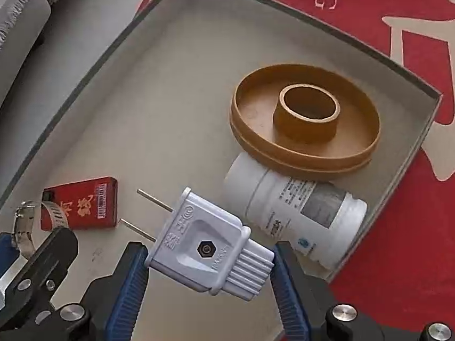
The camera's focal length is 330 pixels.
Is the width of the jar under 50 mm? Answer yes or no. yes
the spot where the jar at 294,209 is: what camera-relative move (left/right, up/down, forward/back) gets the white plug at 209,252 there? right 40 mm, then up 9 mm, then forward 38 mm
